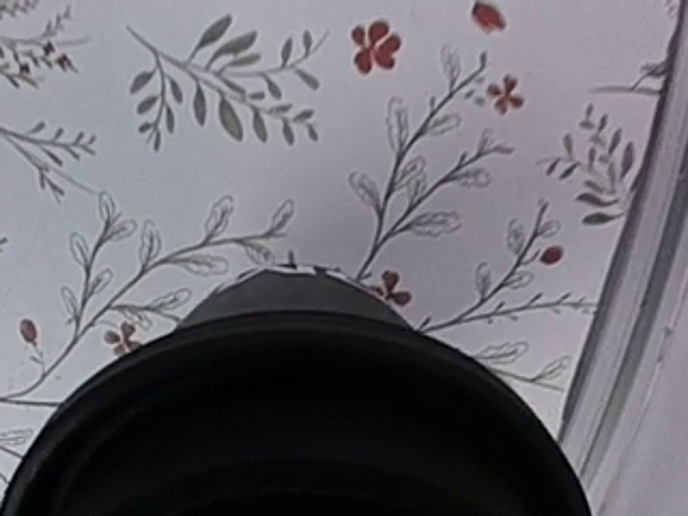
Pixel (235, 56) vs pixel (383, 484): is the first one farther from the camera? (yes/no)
Yes.
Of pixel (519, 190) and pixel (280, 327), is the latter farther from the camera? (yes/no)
No.
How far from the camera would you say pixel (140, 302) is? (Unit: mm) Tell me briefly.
229 millimeters, roughly.
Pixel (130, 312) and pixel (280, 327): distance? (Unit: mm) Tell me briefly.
Close to 156 millimeters.
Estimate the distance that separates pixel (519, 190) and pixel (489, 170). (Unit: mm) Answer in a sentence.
I'd say 12 millimeters.
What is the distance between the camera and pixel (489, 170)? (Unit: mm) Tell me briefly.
Depth: 236 millimeters.
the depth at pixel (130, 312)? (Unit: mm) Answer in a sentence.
I'd say 229 millimeters.
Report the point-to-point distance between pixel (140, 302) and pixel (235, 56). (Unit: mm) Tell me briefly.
Around 84 millimeters.
